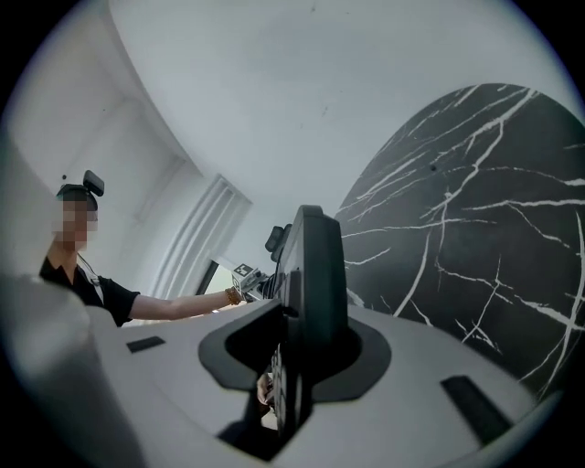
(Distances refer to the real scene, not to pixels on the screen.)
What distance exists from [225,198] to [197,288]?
156.2 centimetres

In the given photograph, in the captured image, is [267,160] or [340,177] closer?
[340,177]

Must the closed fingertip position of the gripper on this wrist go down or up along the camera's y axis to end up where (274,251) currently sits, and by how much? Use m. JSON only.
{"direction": "down", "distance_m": 0.199}

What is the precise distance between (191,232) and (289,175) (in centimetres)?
150.7

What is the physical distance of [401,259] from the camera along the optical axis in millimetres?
187

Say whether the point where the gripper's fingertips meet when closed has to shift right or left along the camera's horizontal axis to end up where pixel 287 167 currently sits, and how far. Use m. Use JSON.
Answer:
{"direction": "left", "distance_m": 0.049}

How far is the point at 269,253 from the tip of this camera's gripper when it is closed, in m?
1.938

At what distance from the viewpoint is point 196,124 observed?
2.678ft

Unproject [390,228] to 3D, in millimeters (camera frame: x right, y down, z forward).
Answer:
(193, -9, 248)

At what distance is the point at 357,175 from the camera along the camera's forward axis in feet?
2.218

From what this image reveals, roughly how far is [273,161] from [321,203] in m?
0.509

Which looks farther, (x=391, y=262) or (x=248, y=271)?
(x=248, y=271)

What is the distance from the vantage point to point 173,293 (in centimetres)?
161.2

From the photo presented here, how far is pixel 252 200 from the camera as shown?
1991 millimetres

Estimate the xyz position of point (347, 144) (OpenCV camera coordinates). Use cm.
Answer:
(23.8, -40.0, 54.6)

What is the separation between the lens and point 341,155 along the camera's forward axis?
2.033 ft

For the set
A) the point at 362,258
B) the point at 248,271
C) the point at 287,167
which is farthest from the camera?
the point at 287,167

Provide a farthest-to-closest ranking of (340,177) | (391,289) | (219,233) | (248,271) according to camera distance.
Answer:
(219,233) → (340,177) → (248,271) → (391,289)

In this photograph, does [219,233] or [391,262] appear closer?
[391,262]

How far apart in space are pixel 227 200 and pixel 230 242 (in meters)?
0.664

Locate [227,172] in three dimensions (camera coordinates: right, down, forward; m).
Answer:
(-0.800, -0.710, 1.454)

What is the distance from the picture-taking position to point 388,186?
1.039ft

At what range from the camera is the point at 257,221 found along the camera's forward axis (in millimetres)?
2064

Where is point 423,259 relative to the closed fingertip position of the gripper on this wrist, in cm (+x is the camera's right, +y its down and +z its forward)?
(18.1, -1.7, 4.0)

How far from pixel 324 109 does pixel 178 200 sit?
98.04 inches

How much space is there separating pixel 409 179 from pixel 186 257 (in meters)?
2.337

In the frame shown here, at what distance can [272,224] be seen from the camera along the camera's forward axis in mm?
2070
